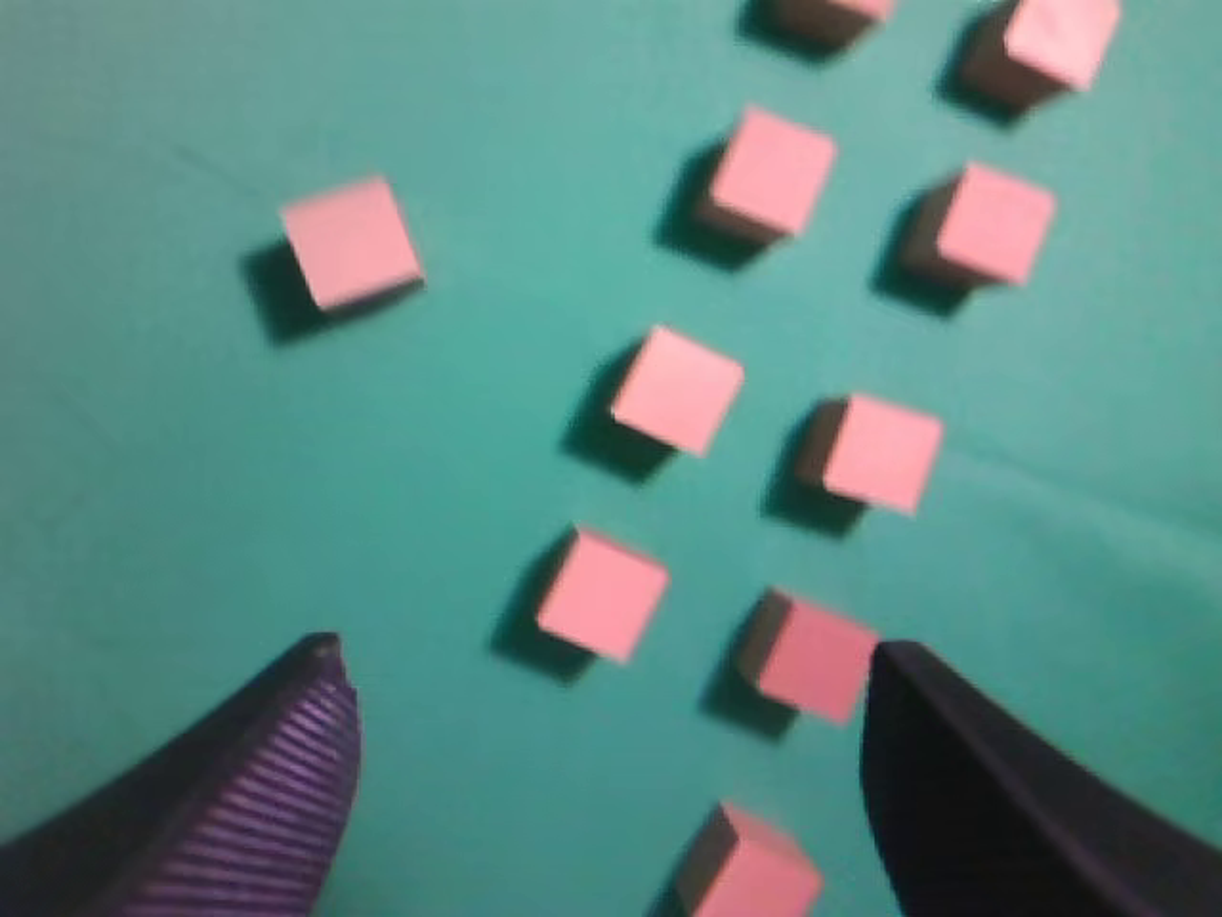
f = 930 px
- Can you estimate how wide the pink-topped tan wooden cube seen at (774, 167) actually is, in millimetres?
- 35 millimetres
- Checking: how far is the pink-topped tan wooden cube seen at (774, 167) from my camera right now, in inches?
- 12.3 inches
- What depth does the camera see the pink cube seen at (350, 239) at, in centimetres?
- 29.4 centimetres
